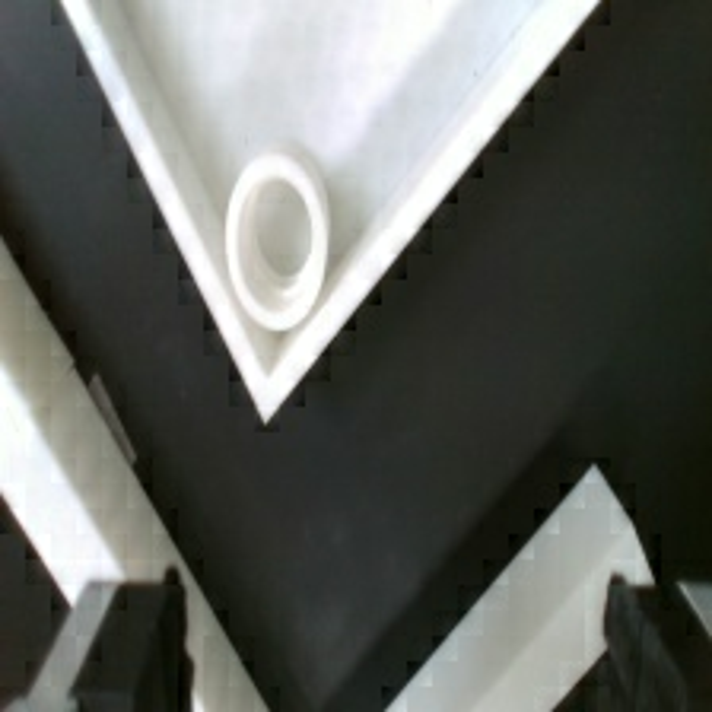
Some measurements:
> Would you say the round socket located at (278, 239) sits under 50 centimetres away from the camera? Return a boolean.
true
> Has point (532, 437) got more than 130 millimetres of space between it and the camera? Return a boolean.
true
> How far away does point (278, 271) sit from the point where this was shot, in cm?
The depth is 19.2 centimetres.
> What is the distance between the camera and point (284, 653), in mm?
222 millimetres or so.
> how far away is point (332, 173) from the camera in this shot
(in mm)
It's about 188 millimetres away.
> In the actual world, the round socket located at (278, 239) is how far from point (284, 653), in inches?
approx 4.1 inches
